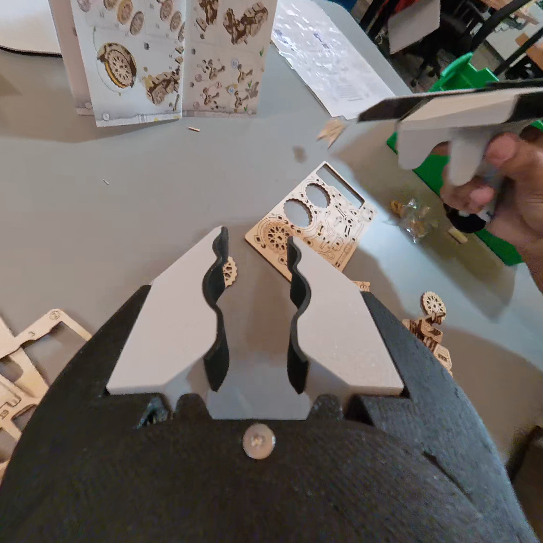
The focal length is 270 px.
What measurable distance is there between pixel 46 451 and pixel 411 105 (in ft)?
0.888

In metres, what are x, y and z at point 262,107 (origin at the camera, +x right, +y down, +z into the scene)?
(-0.012, -0.198, 0.312)

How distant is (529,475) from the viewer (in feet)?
0.817

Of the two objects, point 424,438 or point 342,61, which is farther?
point 342,61

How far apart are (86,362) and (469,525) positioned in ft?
0.272

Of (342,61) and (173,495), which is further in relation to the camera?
(342,61)

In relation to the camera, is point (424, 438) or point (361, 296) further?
point (361, 296)

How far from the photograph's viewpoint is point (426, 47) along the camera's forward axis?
2.672 meters

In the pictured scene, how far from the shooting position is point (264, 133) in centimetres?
29.5

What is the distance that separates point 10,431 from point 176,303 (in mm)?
120

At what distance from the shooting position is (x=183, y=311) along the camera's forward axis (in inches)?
3.29

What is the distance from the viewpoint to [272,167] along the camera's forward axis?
280mm

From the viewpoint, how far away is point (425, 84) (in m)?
2.811

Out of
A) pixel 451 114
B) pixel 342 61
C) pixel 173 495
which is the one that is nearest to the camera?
pixel 173 495

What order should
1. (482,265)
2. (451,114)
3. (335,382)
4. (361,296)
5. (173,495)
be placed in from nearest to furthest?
1. (173,495)
2. (335,382)
3. (361,296)
4. (451,114)
5. (482,265)

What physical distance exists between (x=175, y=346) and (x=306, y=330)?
0.037 meters

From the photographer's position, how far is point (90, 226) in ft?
0.587

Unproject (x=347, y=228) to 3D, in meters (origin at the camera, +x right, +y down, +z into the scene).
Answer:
(0.082, -0.048, 0.293)

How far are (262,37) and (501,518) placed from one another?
33.1 centimetres

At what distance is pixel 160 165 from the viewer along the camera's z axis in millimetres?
221

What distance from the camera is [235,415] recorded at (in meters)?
0.176

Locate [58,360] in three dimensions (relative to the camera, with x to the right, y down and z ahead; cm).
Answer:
(-11.9, 4.9, 14.6)

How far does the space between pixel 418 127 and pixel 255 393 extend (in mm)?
202
